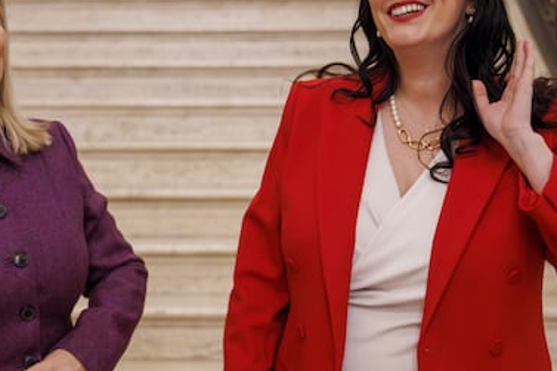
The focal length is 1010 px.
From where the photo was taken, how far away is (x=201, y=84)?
199 inches

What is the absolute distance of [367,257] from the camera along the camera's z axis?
1762mm

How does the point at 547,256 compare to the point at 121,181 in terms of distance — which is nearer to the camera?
the point at 547,256

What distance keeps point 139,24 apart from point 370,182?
154 inches

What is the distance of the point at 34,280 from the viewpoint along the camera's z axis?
5.89 ft

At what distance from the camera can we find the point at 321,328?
177cm

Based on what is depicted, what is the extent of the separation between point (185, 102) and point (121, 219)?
75 centimetres

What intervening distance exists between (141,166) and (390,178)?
9.08 ft

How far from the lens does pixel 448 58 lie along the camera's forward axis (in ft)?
6.10

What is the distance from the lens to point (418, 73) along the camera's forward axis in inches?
73.7

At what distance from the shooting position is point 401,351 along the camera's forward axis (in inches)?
69.4

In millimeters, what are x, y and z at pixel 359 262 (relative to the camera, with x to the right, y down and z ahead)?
(141, 134, 1767)

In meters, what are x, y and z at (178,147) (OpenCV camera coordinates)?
(-0.44, -0.17, 4.44)

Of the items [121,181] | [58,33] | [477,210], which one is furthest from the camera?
[58,33]

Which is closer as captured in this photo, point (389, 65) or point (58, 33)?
point (389, 65)

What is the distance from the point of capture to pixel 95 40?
5.32 metres

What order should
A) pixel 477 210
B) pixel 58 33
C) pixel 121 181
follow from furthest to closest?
1. pixel 58 33
2. pixel 121 181
3. pixel 477 210

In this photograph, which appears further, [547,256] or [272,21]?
[272,21]

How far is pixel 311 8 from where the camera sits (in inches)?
222

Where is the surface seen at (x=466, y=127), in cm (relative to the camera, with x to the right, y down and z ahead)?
(33, -10, 180)

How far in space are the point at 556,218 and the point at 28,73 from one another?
3.73 m

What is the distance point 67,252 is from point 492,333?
0.78 m

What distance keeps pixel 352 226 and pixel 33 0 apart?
4.16 meters
